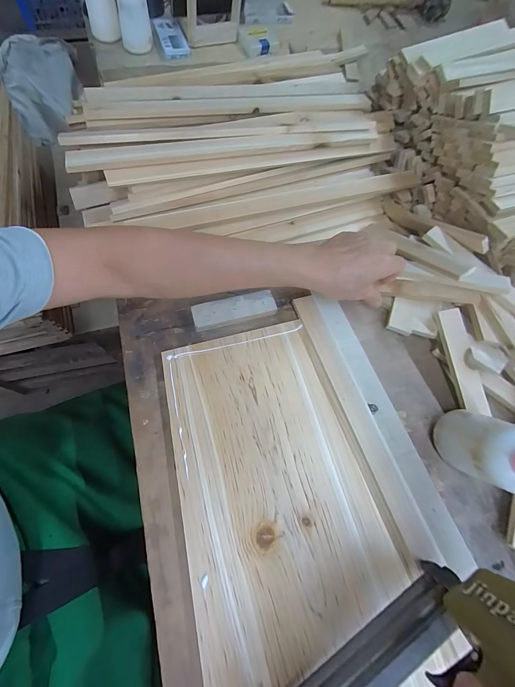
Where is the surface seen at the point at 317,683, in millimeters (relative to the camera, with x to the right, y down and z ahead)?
(43, 255, 272)

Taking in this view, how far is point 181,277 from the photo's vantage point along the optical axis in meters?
0.288

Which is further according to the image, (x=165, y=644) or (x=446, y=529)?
(x=446, y=529)

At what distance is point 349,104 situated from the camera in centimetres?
48.8

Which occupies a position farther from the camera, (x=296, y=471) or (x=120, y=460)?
(x=120, y=460)

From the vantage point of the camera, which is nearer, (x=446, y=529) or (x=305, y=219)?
(x=446, y=529)

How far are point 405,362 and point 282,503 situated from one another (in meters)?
0.225

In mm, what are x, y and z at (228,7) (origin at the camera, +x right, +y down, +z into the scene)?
(-64, -719, 576)

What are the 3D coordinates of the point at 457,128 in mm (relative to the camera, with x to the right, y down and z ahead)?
(278, -306, 426)

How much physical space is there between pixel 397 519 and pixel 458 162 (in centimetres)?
46.2

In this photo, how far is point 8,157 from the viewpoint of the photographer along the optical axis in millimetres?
451

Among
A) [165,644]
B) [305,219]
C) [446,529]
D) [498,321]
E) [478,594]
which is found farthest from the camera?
[305,219]

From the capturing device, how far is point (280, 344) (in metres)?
0.384

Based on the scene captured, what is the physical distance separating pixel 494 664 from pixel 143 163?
526 mm

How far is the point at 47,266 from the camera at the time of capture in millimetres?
214

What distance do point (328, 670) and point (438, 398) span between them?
277 mm

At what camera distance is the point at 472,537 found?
35.5 centimetres

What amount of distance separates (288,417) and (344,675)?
19.2cm

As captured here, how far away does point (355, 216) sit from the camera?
48.3 centimetres

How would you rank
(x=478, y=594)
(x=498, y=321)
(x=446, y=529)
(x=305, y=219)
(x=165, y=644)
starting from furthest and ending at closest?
(x=305, y=219) → (x=498, y=321) → (x=446, y=529) → (x=165, y=644) → (x=478, y=594)

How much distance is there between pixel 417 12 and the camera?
0.714 metres

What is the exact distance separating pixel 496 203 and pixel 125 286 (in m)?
0.468

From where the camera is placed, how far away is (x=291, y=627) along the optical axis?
300 mm
